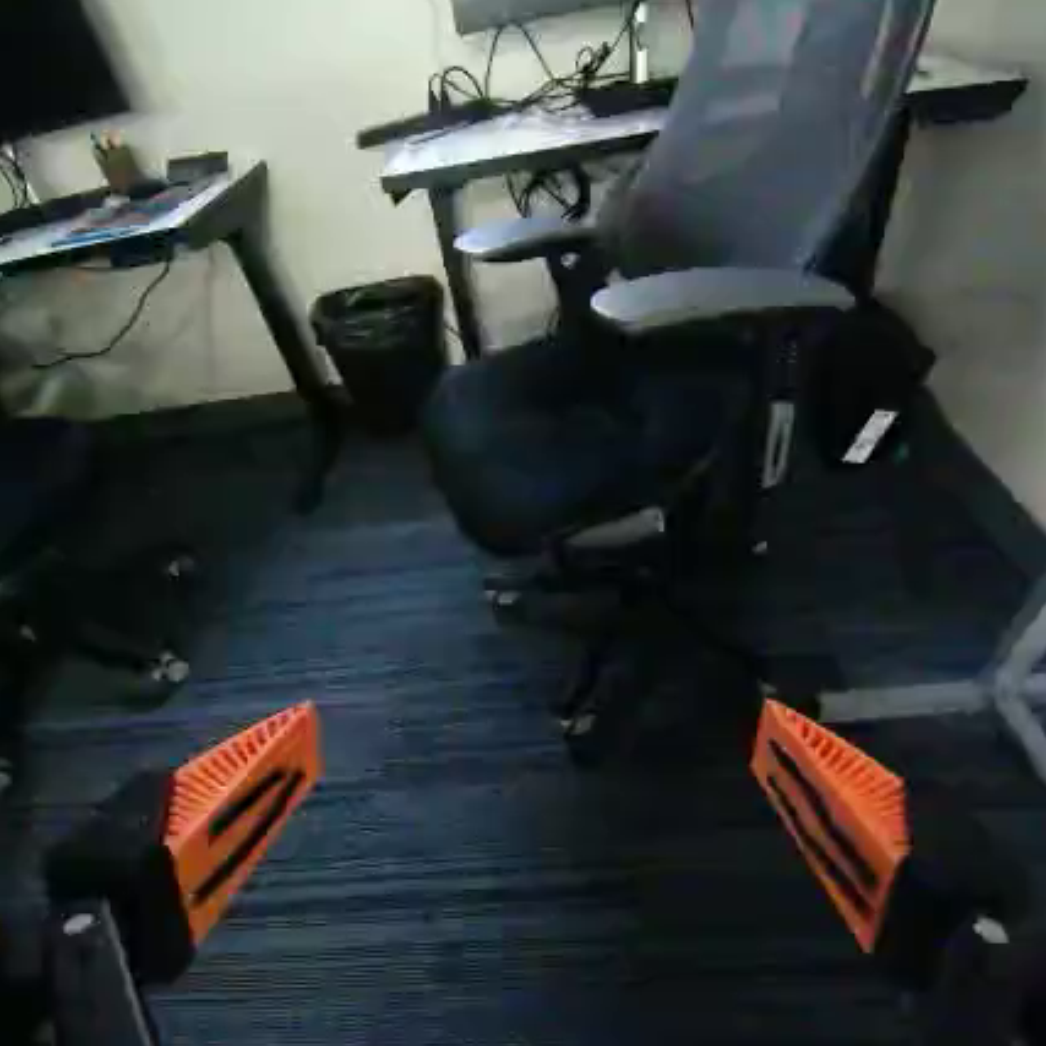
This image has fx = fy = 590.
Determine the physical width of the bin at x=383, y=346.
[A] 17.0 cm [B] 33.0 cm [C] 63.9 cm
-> B
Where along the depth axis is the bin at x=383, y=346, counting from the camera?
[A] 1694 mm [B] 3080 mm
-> A
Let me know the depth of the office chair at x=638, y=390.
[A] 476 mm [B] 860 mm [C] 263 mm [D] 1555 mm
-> B
